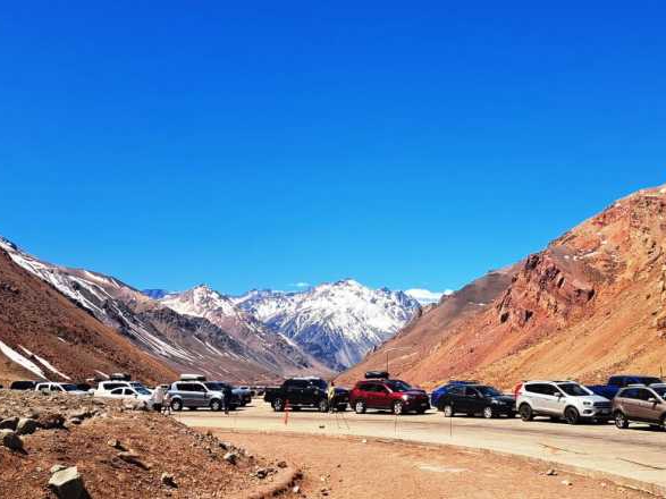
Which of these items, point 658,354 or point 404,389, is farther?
point 658,354

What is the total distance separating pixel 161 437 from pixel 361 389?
89.6 ft

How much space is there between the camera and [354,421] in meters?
36.5

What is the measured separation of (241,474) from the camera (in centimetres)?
1580

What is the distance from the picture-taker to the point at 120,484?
12.6 m

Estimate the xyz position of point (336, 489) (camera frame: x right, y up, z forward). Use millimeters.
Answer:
(77, -4829, 15965)

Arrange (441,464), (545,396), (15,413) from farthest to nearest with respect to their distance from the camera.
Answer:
(545,396) > (441,464) > (15,413)

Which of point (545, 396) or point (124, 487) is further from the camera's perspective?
point (545, 396)

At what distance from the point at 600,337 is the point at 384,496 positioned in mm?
67453

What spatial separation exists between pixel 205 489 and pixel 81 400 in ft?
25.4

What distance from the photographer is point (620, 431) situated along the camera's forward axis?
2805 cm

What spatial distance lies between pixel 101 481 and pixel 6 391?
14.8 metres

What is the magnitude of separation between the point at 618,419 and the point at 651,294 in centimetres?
5208

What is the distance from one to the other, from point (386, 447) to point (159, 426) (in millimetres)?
8742

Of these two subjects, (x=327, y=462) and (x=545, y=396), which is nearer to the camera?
(x=327, y=462)

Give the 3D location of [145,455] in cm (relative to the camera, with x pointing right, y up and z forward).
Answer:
(-341, -376, 1463)

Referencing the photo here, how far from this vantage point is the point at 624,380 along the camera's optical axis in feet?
134

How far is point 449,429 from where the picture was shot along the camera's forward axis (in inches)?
1204

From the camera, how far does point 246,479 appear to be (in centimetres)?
1545

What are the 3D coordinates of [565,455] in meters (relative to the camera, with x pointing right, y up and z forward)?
(6.07, -5.37, 20.43)

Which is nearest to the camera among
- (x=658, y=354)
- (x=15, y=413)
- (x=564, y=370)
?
(x=15, y=413)

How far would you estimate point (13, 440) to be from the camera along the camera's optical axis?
39.6ft

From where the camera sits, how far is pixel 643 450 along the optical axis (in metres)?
21.2
